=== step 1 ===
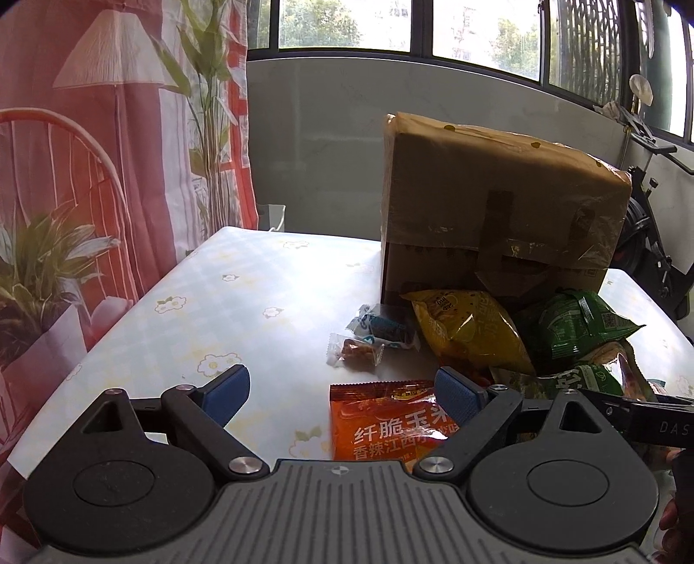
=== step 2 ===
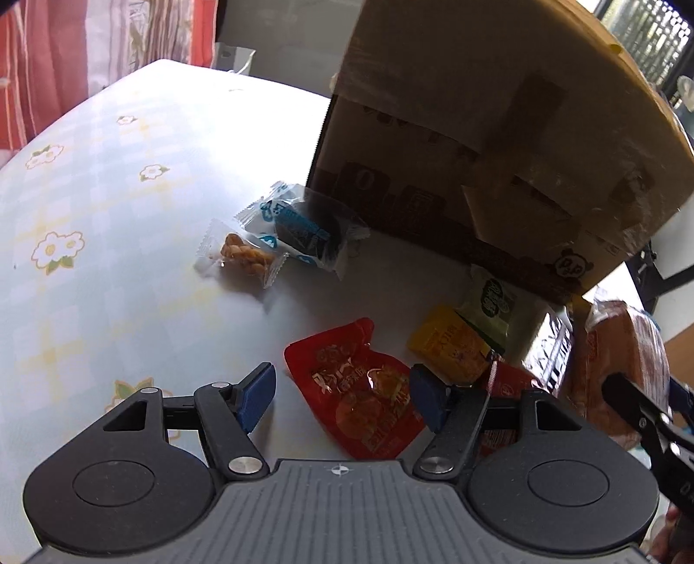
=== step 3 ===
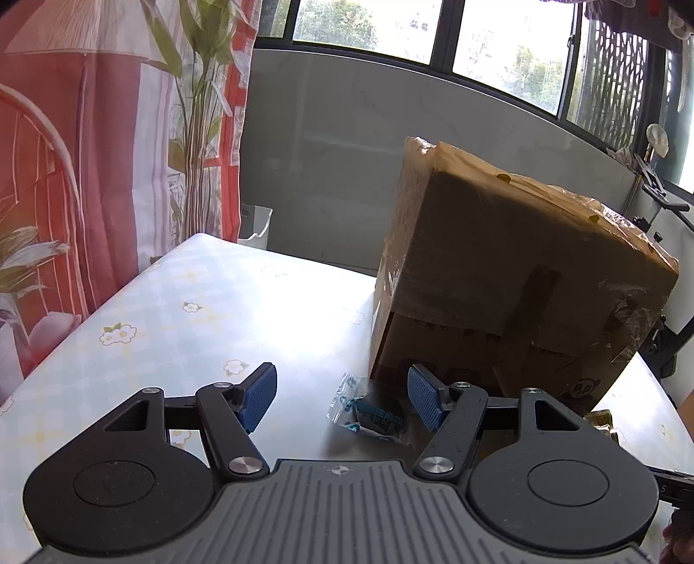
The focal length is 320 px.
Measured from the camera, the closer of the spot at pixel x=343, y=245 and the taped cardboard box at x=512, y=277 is the taped cardboard box at x=512, y=277.
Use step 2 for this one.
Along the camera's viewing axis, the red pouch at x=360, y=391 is one hundred seventy-three millimetres out.
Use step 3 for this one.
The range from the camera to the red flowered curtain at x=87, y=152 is two hundred sixty-seven millimetres.
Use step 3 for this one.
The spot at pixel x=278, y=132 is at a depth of one thousand two hundred seventy-four millimetres.
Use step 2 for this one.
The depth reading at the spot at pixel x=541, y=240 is two hundred twenty-five millimetres.
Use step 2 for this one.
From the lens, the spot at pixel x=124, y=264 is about one hundred seventy-five millimetres away.
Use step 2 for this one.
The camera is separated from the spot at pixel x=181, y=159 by two hundred forty-one millimetres.
